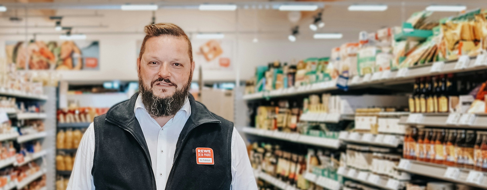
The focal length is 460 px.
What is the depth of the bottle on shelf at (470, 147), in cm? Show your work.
Edges: (471, 130), (467, 168)
True span ≈ 21.4 cm
Apparent span = √((471 − 467)² + (168 − 130)²) = 38 px
Depth = focal length × true span / apparent span = 460 × 21.4 / 38 = 259.1 cm
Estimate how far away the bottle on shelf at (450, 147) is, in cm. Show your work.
Edges: (452, 129), (449, 165)
True span ≈ 21.4 cm
Apparent span = √((452 − 449)² + (165 − 129)²) = 36 px
Depth = focal length × true span / apparent span = 460 × 21.4 / 36 = 273.4 cm
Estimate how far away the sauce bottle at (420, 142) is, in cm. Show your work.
Edges: (420, 128), (419, 160)
True span ≈ 20.1 cm
Apparent span = √((420 − 419)² + (160 − 128)²) = 32 px
Depth = focal length × true span / apparent span = 460 × 20.1 / 32 = 288.9 cm
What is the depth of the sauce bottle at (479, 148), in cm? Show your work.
Edges: (480, 131), (480, 170)
True span ≈ 21.6 cm
Apparent span = 170 − 131 = 39 px
Depth = focal length × true span / apparent span = 460 × 21.6 / 39 = 254.8 cm
